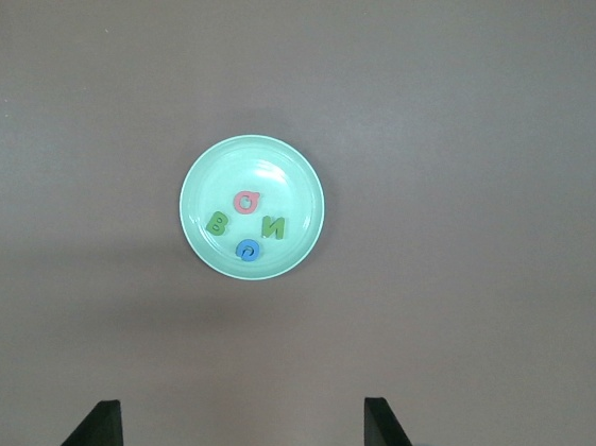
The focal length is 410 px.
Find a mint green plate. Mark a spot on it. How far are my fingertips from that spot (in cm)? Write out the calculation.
Where the fingertips would meet: pixel (242, 406), depth ≈ 16.4 cm
Mint green plate: pixel (252, 199), depth ≈ 58.0 cm
Forward = object depth - fingertip depth = 58.0 - 16.4 = 41.6 cm
Right of the fingertips ≈ -1.4 cm
Down from the fingertips ≈ -14.1 cm
Distance = sqrt(forward^2 + right^2 + down^2) = sqrt(41.6^2 + (-1.4)^2 + (-14.1)^2) = 43.9 cm
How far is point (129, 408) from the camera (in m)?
0.647
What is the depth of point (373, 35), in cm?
54.2
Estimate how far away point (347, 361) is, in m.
0.625
